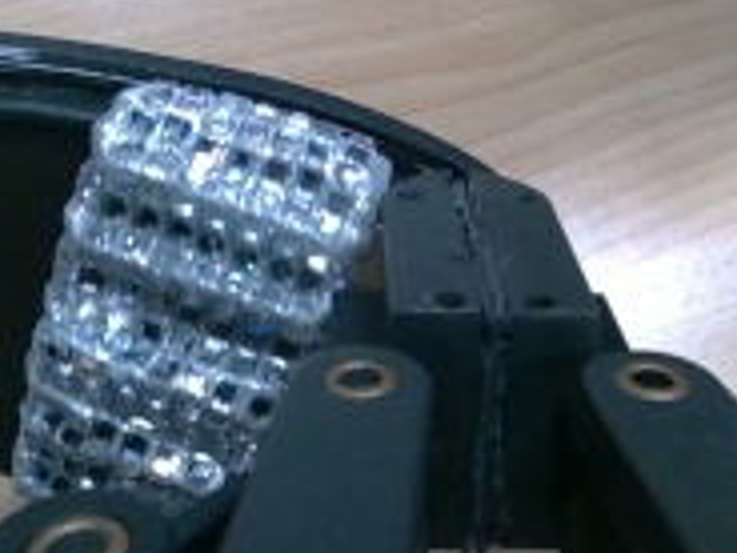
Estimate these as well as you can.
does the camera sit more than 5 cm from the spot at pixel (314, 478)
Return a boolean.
true
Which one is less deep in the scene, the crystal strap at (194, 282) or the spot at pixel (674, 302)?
the crystal strap at (194, 282)
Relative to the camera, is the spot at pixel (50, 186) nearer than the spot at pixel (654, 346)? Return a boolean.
true
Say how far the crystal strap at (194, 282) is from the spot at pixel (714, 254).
about 15.7 cm
